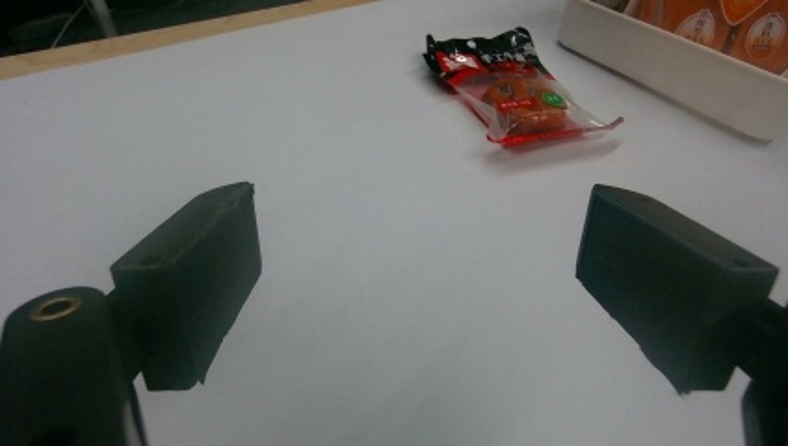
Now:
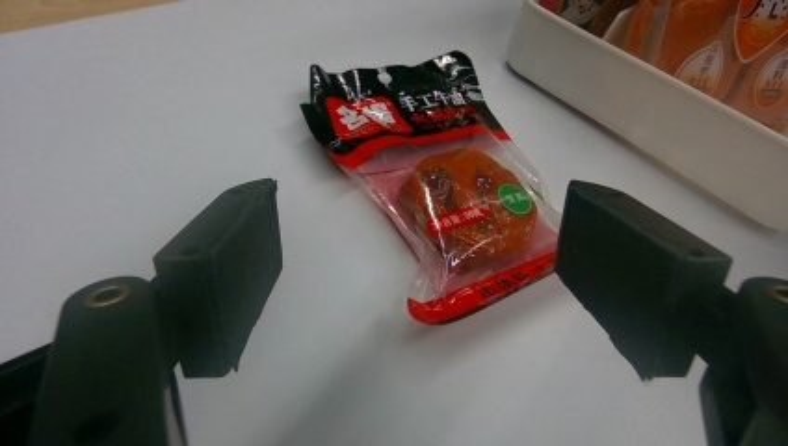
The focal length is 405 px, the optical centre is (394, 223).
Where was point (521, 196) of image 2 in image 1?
[557, 98]
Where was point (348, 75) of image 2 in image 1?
[449, 42]
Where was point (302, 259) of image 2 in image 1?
[425, 126]
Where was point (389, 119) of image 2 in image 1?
[474, 66]
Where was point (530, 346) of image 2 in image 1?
[559, 174]
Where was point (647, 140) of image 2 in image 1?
[660, 83]
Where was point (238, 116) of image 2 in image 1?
[384, 64]
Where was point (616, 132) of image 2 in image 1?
[638, 81]
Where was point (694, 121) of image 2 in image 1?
[689, 63]
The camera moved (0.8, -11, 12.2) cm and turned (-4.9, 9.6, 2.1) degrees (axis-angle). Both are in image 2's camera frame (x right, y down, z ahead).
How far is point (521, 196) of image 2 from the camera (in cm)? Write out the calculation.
Match in image 1: (557, 98)
Lens distortion: small
With the camera's turn undone = (557, 98) rotated by (4.9, -9.6, -2.1) degrees = (481, 62)
Shift in y = 62 - 196 = -134 px
Pixels from centre = 62 - 223 = -161 px
Depth = (focal length * move down - pixels from centre * move ahead) / shift = (405 * (-11) - (-161) * 12.2) / (-134) = (-4455 - (-1964.2)) / (-134) = -2490.8 / (-134) = 18.6 cm
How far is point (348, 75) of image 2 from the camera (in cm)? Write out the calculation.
Match in image 1: (449, 42)
Lens distortion: small
With the camera's turn undone = (449, 42) rotated by (4.9, -9.6, -2.1) degrees = (374, -1)
Shift in y = -1 - 75 = -76 px
Pixels from centre = -1 - 223 = -224 px
Depth = (focal length * move down - pixels from centre * move ahead) / shift = (405 * (-11) - (-224) * 12.2) / (-76) = (-4455 - (-2732.8)) / (-76) = -1722.2 / (-76) = 22.7 cm
